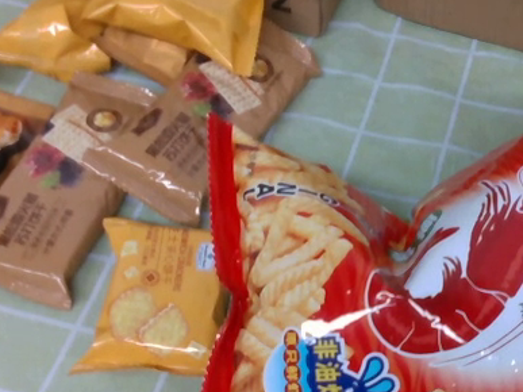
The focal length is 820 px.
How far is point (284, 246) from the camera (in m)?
0.32
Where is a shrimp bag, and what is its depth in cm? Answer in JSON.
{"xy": [380, 335], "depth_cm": 30.5}
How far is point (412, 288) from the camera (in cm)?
30.9
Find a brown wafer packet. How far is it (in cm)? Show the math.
Position in the image: (35, 234)
Edges: (18, 165), (114, 212)
Size in pixels = √((114 - 18)² + (212 - 165)²) = 107 px
Physical size ≈ 5.3 cm
Distance = focal length × physical size / size in pixels = 820 × 5.3 / 107 = 40.6 cm
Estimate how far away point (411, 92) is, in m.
0.47
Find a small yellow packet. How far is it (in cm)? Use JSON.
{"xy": [47, 41], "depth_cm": 43.8}
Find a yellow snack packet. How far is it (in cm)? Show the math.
Position in the image: (164, 308)
Edges: (144, 366), (164, 226)
Size in pixels = √((164 - 144)² + (366 - 226)²) = 141 px
Physical size ≈ 6.7 cm
Distance = focal length × physical size / size in pixels = 820 × 6.7 / 141 = 39.0 cm
